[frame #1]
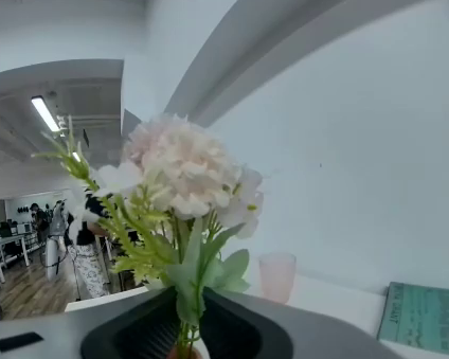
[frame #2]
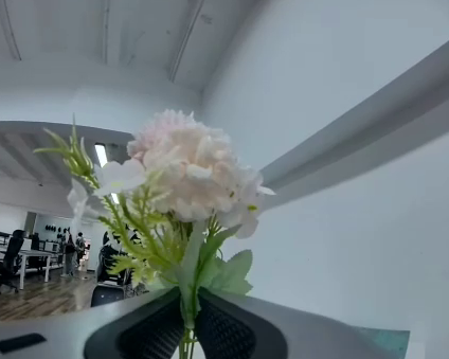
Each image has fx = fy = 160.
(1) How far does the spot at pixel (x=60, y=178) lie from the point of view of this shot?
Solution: 3416 millimetres
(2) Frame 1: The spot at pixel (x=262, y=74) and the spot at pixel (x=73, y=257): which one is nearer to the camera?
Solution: The spot at pixel (x=262, y=74)
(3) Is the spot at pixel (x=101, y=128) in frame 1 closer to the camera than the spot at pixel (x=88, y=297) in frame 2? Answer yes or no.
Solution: No
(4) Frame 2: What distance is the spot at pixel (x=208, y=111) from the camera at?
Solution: 1743 millimetres
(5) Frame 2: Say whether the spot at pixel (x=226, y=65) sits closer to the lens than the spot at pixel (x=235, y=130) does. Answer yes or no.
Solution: No
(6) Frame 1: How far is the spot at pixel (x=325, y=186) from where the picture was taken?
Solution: 376 millimetres
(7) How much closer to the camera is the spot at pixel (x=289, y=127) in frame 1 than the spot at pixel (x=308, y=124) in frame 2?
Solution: 181 millimetres
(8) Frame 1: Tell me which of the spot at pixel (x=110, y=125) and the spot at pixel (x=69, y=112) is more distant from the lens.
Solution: The spot at pixel (x=110, y=125)
